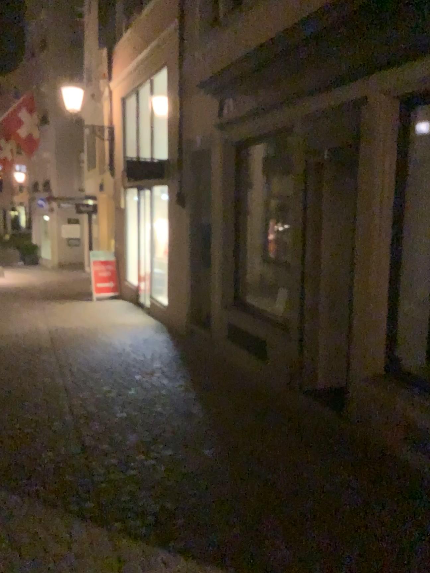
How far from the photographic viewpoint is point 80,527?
9.56ft

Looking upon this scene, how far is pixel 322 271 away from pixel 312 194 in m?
0.72

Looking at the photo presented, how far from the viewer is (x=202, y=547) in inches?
106

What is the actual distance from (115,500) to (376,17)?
3561mm

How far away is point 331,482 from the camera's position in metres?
3.36

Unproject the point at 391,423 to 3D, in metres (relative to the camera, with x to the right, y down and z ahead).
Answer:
(1.22, 0.95, 3.75)

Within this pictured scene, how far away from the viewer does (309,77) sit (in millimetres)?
4474

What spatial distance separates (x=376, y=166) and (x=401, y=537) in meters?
2.41

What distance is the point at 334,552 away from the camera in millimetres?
2626

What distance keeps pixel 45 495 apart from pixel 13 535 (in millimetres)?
439

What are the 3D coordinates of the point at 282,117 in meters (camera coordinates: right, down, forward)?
(0.61, -1.55, 4.88)

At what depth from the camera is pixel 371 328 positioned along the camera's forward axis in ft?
13.2

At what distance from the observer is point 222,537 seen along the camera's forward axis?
2778 millimetres

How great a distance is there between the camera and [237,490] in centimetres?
329

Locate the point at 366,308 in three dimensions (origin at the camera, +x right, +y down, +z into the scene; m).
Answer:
(1.13, 0.16, 4.00)

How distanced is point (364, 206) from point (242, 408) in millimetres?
2024

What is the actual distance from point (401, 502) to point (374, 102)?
2.63 meters

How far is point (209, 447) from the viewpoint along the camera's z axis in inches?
153
